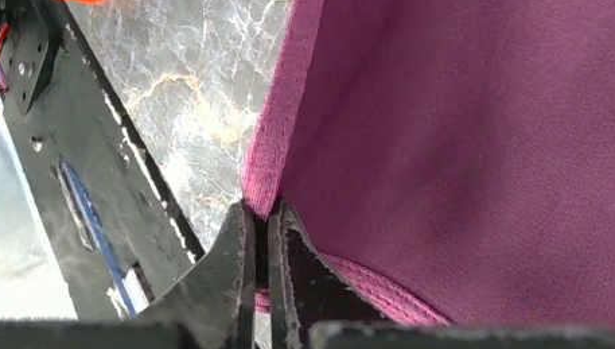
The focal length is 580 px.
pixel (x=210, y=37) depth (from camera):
25 centimeters
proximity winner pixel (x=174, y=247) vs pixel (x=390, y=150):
Pixel (x=390, y=150)
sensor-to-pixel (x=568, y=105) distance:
15 centimeters
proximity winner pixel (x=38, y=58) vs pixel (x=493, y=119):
Pixel (x=493, y=119)
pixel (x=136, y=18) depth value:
30 centimeters
